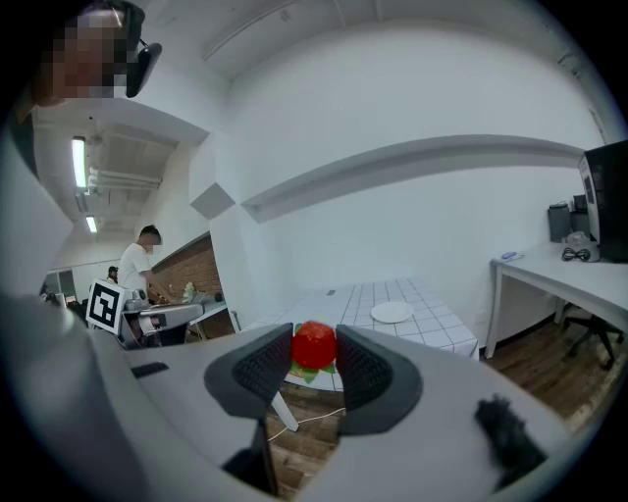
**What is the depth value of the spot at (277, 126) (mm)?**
808 millimetres, roughly.

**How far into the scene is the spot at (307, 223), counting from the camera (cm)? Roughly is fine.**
It's about 97 centimetres away.

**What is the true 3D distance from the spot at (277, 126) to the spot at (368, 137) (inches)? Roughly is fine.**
roughly 24 inches

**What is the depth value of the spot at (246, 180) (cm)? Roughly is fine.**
Approximately 92 centimetres.

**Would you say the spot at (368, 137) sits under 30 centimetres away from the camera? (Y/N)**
N

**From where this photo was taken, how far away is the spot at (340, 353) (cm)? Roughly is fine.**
It's roughly 9 centimetres from the lens.

